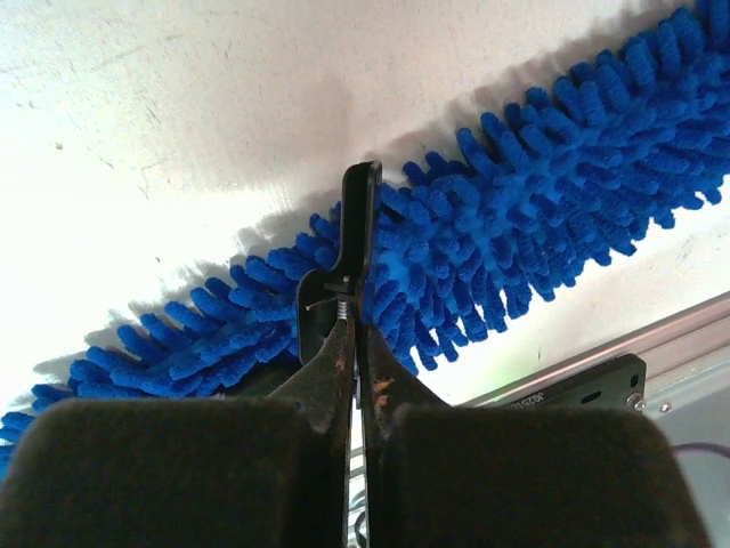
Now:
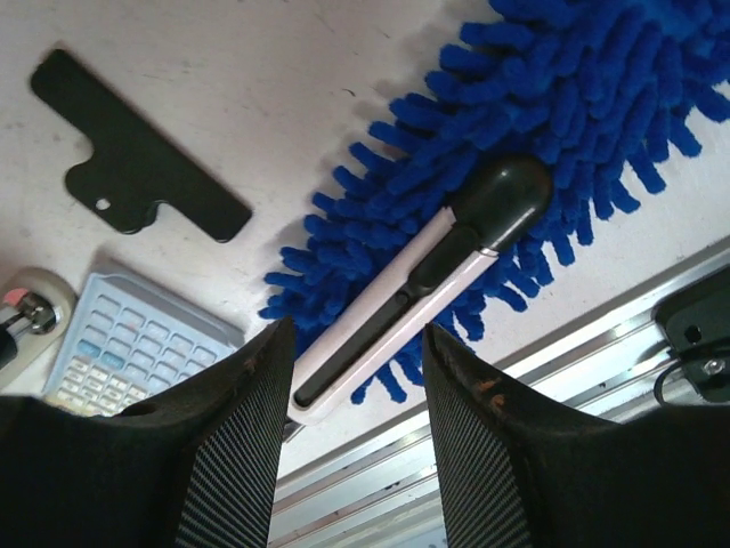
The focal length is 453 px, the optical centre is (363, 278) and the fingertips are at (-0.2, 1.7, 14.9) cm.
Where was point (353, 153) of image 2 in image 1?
[142, 320]
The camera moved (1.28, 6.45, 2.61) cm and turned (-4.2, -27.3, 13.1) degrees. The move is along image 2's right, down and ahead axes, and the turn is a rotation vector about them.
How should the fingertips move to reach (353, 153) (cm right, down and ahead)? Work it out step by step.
Match in image 1: (142, 320)
Lens distortion: small
Corrected for the turn = (142, 320) rotated by (4.2, 27.3, -13.1) degrees = (382, 304)
Disparity in y = 304 - 153 = 151 px
Pixels from centre = 304 - 278 = 26 px
Depth = (focal length * move down - pixels from centre * move ahead) / disparity = (453 * 6.45 - 26 * 2.61) / 151 = (2921.85 - 67.86) / 151 = 2853.99 / 151 = 18.9 cm
Right of the camera = (x - centre x) * depth / focal length = (353 - 363) * 18.9 / 453 = -0.4 cm
Down from the camera = (y - centre y) * depth / focal length = (153 - 278) * 18.9 / 453 = -5.2 cm
Offset = (right, down, depth) - fingertips = (-0.4, -5.2, 18.9) - (-0.2, 1.7, 14.9) = (-0.2, -6.9, 4.0) cm
Would closing now pinch that exact spot? no
